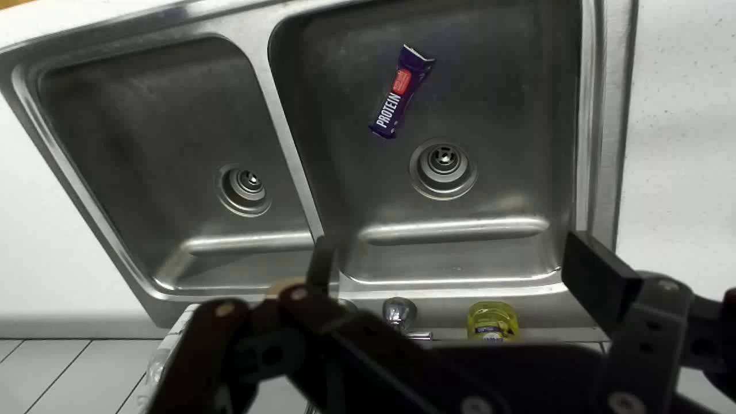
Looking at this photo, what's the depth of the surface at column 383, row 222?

Roughly 75 centimetres.

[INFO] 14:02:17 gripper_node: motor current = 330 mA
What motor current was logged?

330 mA

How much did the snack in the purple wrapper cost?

The photo doesn't show its price, so I can't tell.

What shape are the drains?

Round.

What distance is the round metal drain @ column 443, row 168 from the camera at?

68 centimetres from the camera.

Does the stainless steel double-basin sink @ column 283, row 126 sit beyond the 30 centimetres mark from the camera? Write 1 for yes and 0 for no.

1

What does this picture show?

A robot gripper's view from above of a stainless steel double sink with a purple-wrapped protein bar lying in one basin and a bottle of yellow-green liquid near the faucet.

